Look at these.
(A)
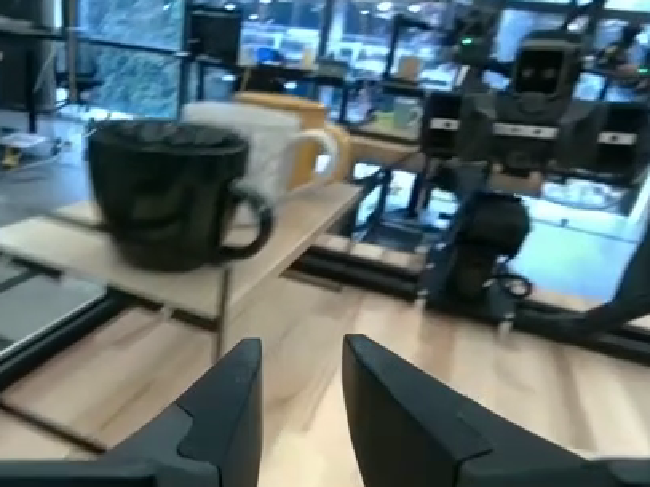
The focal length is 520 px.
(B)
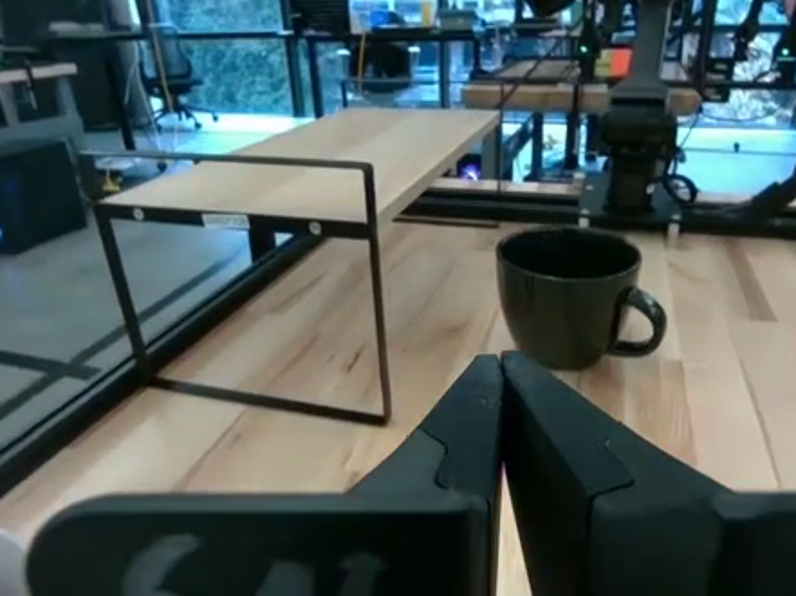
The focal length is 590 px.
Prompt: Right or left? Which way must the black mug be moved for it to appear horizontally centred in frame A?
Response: Right.

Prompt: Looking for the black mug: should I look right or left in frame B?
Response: Right.

